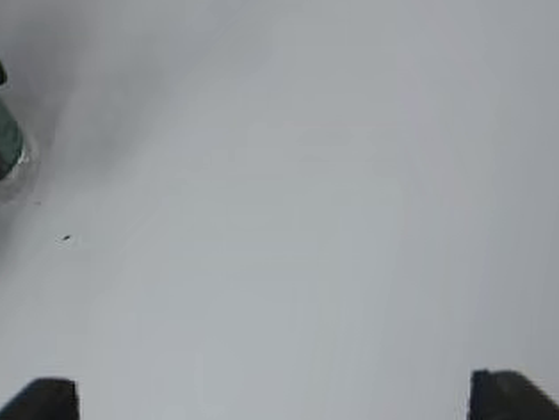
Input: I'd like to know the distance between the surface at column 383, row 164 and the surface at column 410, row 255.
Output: 0.055 m
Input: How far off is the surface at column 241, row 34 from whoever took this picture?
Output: 0.527 m
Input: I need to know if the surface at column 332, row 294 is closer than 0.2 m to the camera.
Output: Nope
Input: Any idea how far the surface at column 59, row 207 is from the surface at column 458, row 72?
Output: 0.238 m
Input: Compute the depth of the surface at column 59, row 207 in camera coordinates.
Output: 0.491 m
